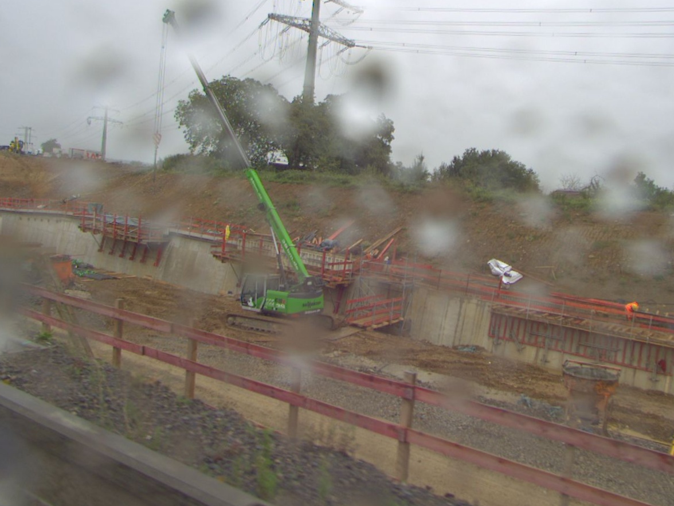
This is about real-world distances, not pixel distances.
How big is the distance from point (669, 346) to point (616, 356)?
2.64m

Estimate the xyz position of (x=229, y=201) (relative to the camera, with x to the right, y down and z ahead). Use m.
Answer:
(-10.26, -4.80, 55.26)

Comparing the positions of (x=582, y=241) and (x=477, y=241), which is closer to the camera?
(x=582, y=241)

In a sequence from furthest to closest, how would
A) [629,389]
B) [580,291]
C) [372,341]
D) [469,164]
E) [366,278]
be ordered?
[469,164] → [366,278] → [580,291] → [372,341] → [629,389]

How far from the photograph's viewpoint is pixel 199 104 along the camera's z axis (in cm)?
7953

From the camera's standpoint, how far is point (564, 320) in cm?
2750

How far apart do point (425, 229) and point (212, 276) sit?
16.9 metres

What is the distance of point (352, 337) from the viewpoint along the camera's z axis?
91.0 feet

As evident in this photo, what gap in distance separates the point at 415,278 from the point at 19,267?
28.0m

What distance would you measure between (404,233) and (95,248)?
32.1m

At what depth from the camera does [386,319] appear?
30812 mm

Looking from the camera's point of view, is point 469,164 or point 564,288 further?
point 469,164

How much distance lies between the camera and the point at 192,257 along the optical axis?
4686 centimetres

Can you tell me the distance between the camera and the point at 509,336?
29.7 m

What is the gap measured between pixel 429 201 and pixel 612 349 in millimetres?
20709

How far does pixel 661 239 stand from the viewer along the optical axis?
3188cm

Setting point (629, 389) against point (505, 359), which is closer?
point (629, 389)

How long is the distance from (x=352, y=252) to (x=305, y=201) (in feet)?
40.8

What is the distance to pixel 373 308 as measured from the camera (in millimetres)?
35101

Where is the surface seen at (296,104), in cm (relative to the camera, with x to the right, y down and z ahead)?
(-524, -1880, 7465)

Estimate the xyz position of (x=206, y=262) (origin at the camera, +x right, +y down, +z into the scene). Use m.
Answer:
(-10.22, 0.68, 45.62)

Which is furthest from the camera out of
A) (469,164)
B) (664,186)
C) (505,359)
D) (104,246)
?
(469,164)

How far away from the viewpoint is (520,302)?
93.9ft
